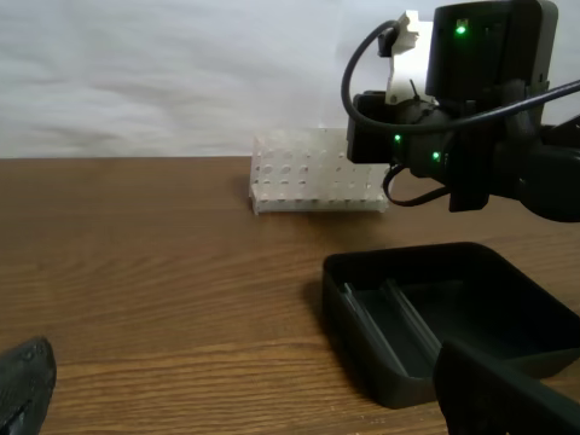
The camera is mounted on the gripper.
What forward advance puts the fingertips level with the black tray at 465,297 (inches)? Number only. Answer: 9.9
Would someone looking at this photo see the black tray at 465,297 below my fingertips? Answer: no
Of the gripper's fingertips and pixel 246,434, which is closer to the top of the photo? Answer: the gripper's fingertips
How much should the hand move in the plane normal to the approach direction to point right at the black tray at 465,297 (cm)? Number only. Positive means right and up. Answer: [20.5, -16.7]
